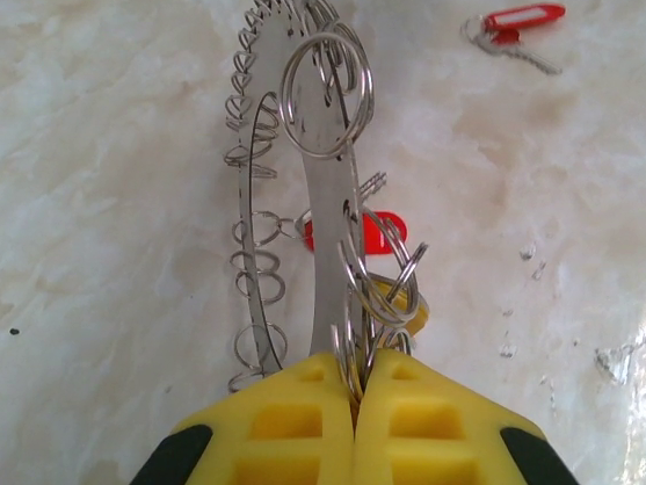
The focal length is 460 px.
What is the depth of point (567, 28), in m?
0.27
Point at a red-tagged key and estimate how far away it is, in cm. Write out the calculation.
Position in the image: (543, 13)
Edges: (481, 26), (565, 9)
Size in pixels = √((565 - 481)² + (26 - 9)²) = 86 px
True size ≈ 5.0 cm
Distance = focal length · true size / size in pixels = 460 · 5.0 / 86 = 26.7 cm
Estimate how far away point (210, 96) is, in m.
0.28
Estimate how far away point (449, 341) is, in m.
0.20
